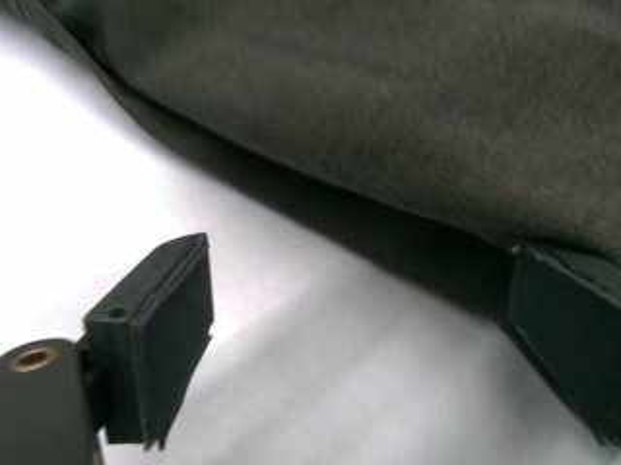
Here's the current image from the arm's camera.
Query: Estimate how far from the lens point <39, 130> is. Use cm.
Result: 17.6
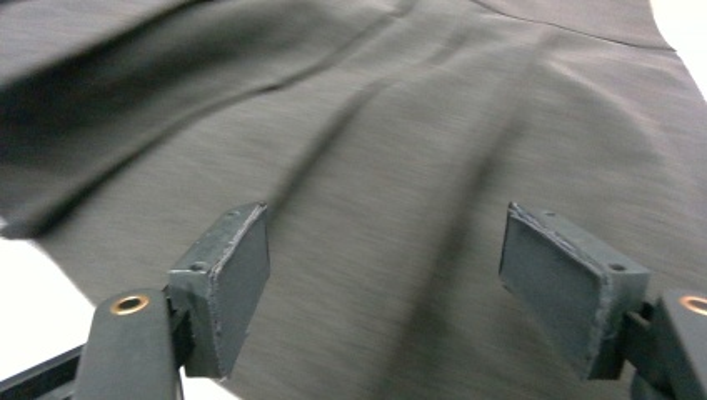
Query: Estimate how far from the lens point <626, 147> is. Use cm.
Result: 20.8
